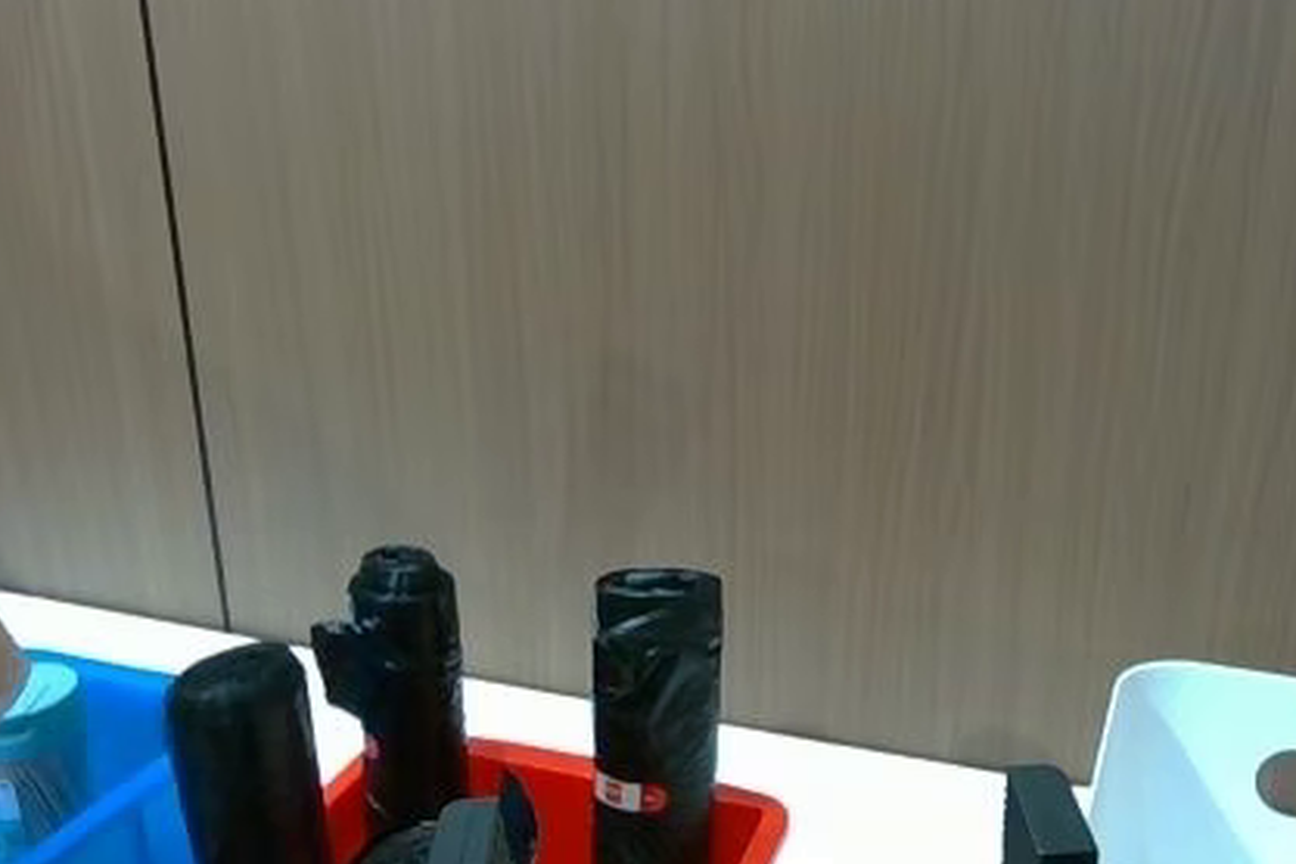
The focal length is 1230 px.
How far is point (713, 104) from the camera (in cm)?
56.4
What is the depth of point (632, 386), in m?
0.62
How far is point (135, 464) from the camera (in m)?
0.73
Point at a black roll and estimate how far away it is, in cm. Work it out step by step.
Location: (654, 613)
Edges: (598, 792), (710, 792)
Size in pixels = 710 - 598 = 112 px
True size: about 4.0 cm
Distance = focal length * true size / size in pixels = 1230 * 4.0 / 112 = 43.9 cm
